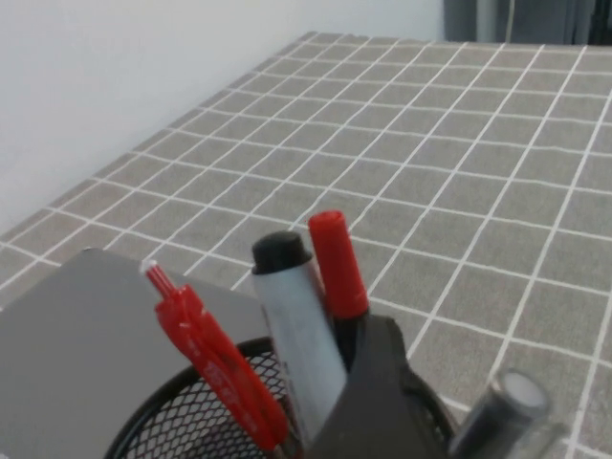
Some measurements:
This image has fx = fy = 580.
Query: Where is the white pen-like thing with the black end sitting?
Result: in a black mesh holder
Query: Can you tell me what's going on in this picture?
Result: A close-up view shows red and white pen-like items standing in a dark mesh container, with a grey tiled surface behind them.
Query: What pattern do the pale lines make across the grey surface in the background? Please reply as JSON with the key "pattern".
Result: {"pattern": "grid"}
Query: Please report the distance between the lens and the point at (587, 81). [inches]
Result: 19.3 inches
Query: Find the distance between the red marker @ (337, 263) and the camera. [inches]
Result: 5.4 inches
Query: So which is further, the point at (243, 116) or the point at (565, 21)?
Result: The point at (565, 21)
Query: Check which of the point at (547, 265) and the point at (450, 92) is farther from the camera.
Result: The point at (450, 92)
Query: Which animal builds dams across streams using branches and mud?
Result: Beavers build dams across streams with branches and mud.
